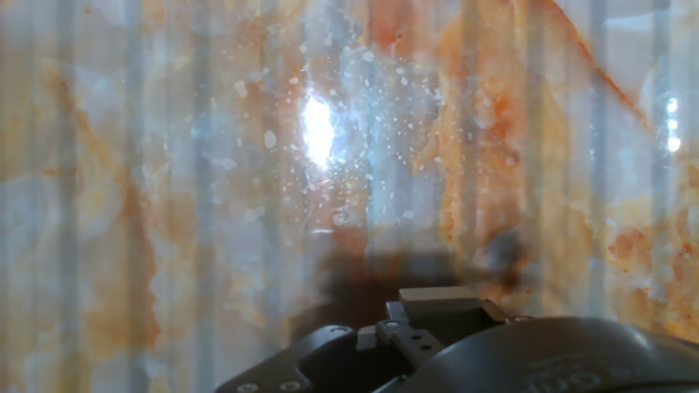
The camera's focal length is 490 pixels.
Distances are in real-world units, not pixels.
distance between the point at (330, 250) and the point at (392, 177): 66 mm
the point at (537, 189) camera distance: 346 mm
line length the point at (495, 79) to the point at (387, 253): 143 mm
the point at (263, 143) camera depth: 337 mm
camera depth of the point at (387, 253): 342 mm
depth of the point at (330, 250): 340 mm
